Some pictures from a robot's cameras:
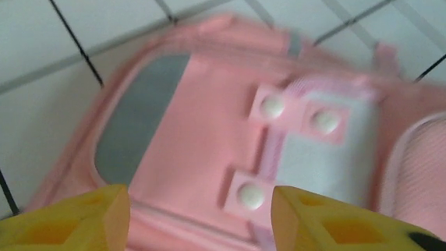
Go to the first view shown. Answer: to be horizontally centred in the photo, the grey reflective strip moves right.
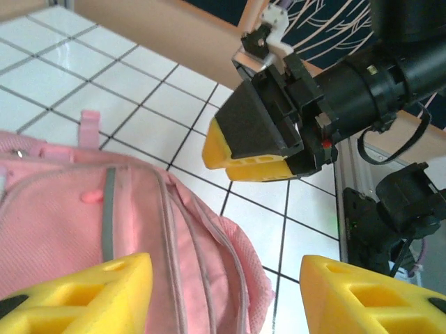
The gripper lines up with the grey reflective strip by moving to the left.
